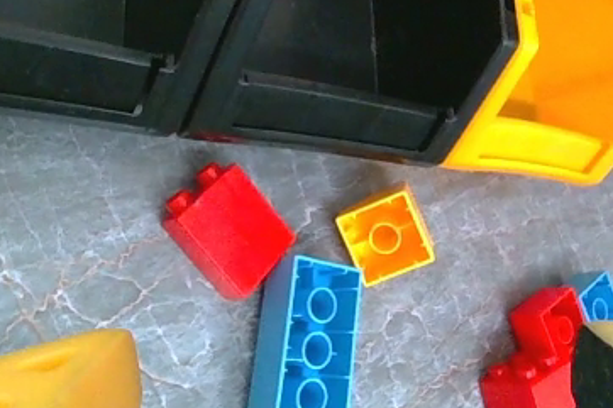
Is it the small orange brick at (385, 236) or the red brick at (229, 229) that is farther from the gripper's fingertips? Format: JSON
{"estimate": "small orange brick"}

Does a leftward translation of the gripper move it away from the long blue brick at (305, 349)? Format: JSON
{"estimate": false}

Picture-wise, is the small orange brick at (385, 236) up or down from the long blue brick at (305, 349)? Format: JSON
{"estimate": "up"}

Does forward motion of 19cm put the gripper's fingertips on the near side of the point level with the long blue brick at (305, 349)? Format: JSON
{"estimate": false}

